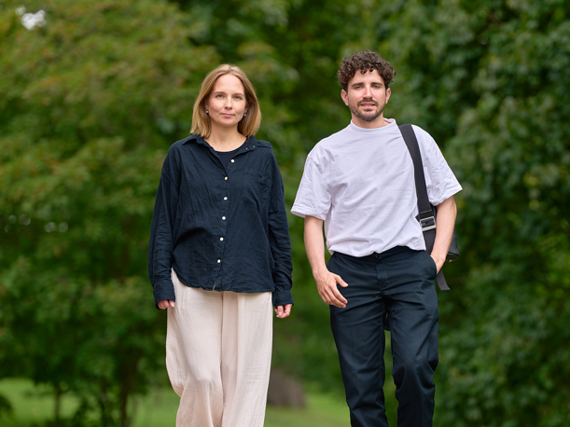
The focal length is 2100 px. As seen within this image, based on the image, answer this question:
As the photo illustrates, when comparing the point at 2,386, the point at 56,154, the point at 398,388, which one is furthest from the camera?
the point at 2,386

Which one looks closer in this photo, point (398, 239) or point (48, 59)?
point (398, 239)

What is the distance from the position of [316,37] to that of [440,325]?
8796mm

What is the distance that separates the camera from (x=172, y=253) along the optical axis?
10.4 meters

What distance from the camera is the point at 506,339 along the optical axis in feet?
85.7

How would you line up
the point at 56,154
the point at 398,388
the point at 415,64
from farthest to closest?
the point at 415,64 → the point at 56,154 → the point at 398,388

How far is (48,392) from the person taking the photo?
27030mm

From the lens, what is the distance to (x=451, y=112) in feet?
93.6

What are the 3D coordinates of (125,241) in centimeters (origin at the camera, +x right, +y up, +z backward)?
(-195, -35, -2568)

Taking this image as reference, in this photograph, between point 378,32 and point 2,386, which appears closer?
point 378,32

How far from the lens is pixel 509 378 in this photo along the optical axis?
87.8 ft

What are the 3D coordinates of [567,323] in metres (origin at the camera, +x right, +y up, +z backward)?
(3.61, -1.40, -26.72)

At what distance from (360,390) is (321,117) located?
2602 centimetres

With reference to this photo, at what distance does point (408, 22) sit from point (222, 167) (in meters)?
17.6

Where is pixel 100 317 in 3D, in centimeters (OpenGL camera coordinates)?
(-220, -124, -2497)

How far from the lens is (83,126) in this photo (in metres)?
25.2

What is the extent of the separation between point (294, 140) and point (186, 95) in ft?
11.1

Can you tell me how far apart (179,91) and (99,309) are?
3063 millimetres

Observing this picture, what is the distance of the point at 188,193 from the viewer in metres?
10.4

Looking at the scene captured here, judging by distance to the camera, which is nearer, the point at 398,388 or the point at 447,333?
the point at 398,388

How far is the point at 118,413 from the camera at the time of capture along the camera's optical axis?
2905 centimetres

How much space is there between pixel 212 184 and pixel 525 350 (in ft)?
53.4

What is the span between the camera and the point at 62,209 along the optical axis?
80.1 feet
